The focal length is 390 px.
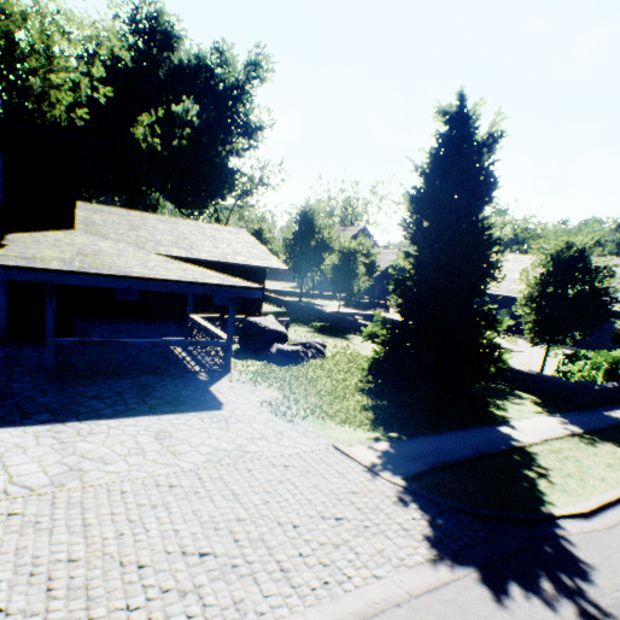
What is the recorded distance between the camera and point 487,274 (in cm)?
1232

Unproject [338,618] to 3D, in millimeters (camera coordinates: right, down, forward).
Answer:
(311, 3413, 4053)

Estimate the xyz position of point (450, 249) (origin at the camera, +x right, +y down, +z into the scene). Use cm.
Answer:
(450, -191, 1280)

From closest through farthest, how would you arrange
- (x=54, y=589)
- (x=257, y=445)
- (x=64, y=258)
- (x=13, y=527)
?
(x=54, y=589) → (x=13, y=527) → (x=257, y=445) → (x=64, y=258)

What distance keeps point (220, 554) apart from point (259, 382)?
7.31 meters

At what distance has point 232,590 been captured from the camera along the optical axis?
165 inches

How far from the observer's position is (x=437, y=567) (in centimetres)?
506

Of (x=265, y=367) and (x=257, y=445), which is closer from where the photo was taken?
(x=257, y=445)

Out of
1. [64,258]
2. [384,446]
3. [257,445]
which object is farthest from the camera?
[64,258]

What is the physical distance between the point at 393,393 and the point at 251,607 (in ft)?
30.4

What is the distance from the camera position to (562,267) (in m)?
15.7

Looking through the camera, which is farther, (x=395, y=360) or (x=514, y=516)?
(x=395, y=360)

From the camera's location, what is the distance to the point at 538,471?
27.3 ft

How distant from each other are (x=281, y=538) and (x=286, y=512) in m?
0.58

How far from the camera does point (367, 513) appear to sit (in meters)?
6.01

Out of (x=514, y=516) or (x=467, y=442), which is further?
(x=467, y=442)

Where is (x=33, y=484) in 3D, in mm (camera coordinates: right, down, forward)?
(-4247, 2677, 5566)

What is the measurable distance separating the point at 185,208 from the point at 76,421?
5796 centimetres

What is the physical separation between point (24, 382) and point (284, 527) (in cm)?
806

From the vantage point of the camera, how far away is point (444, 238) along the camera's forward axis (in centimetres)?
1399

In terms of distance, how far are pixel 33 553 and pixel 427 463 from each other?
6.81 meters

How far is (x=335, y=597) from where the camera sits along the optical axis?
14.2 ft

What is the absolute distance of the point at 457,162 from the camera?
1349 cm
